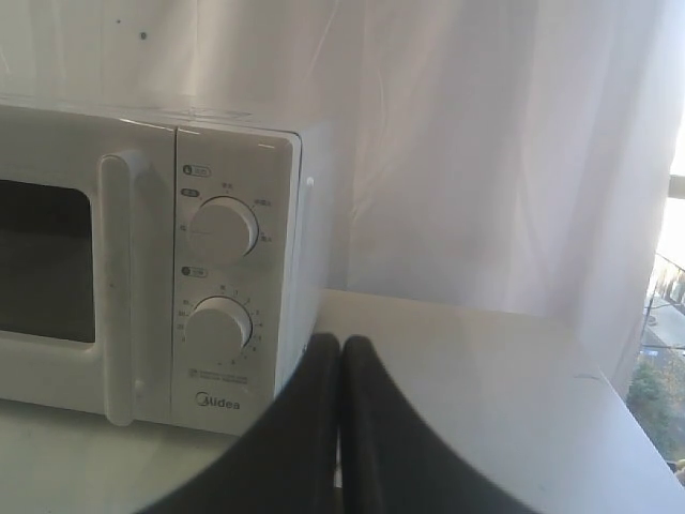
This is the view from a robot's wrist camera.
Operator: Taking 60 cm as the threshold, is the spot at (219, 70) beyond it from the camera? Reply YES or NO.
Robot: YES
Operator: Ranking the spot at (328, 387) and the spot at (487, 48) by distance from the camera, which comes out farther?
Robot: spot at (487, 48)
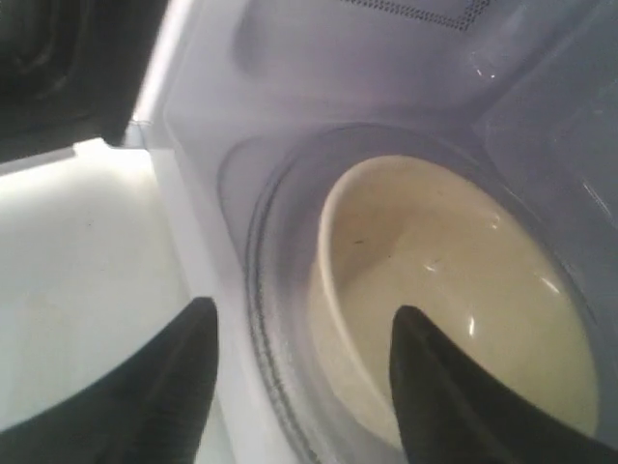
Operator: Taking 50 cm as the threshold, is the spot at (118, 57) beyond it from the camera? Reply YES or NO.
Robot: NO
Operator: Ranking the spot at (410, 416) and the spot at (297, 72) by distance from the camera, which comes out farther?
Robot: spot at (297, 72)
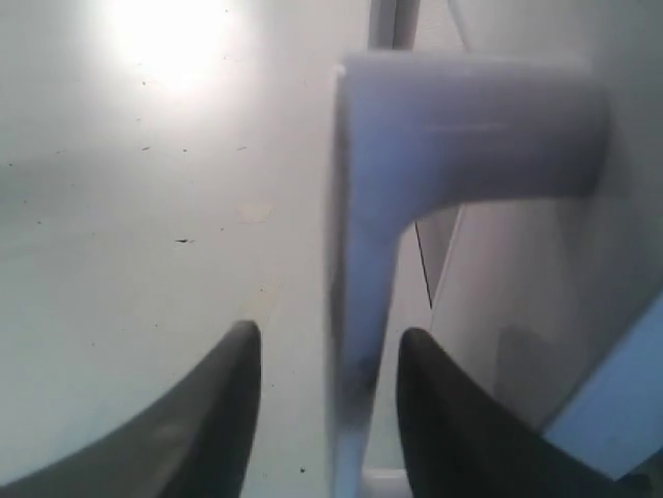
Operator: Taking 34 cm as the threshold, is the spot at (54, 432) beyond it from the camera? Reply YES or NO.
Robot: NO
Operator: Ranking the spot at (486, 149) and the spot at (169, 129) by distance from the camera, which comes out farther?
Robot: spot at (169, 129)
